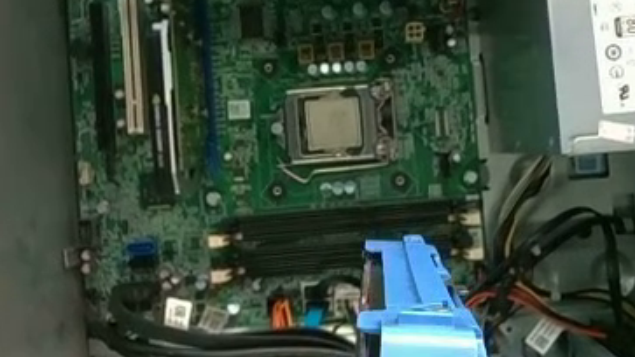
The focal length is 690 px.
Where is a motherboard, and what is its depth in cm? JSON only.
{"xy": [275, 104], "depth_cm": 42.0}
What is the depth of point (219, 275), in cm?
39.7
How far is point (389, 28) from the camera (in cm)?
42.5
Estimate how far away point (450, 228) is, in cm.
41.7
